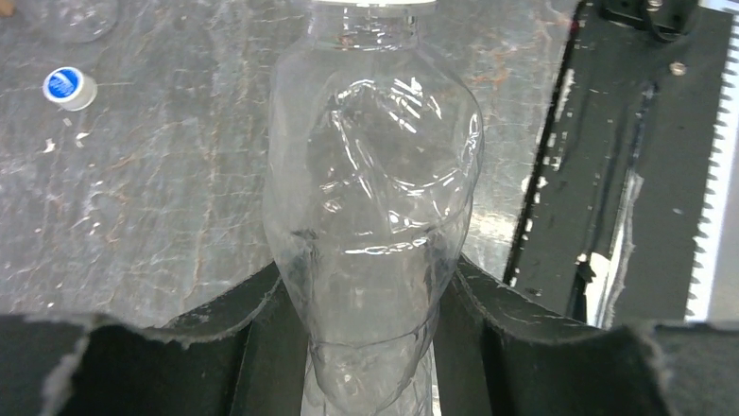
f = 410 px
> Report the vector from the camera to the bottle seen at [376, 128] as three numbers in inches, with axes x forward, y right, z down.
[3.0, 0.0, -0.5]
